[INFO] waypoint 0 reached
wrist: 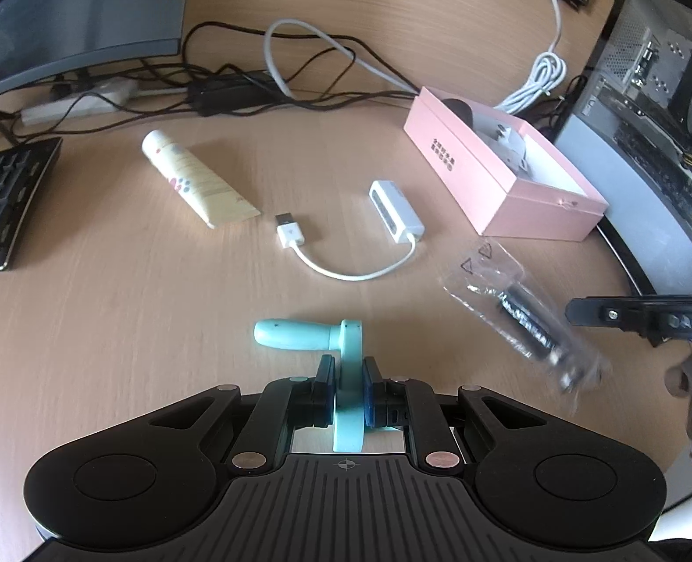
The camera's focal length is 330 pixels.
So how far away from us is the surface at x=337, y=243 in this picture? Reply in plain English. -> 23.3 centimeters or so.
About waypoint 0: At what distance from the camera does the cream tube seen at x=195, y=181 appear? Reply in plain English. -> Approximately 21.3 centimeters.
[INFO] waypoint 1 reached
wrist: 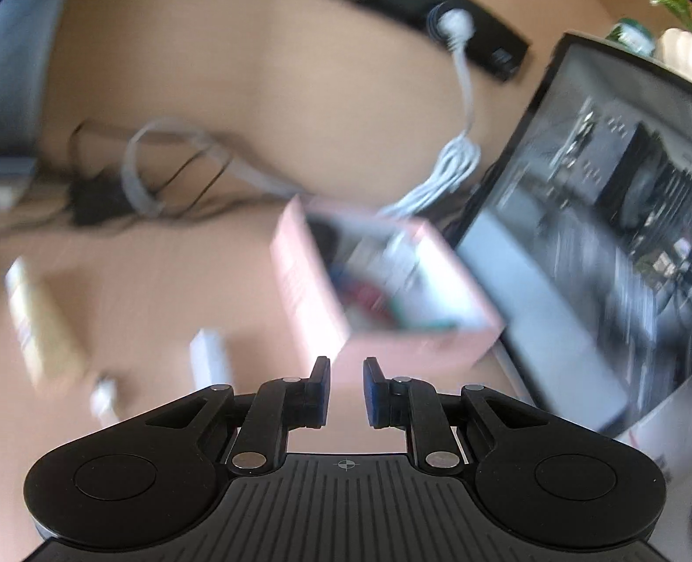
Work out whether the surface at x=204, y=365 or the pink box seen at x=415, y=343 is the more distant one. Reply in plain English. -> The pink box seen at x=415, y=343 is the more distant one.
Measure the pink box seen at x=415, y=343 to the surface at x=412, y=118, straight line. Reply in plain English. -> The distance is about 31.0 centimeters.
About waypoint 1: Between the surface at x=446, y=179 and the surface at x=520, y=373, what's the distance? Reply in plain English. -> Just about 27.5 centimeters.
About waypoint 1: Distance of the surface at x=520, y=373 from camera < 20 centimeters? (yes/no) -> No.
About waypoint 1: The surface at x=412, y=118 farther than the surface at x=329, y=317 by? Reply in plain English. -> Roughly 15.7 centimeters.
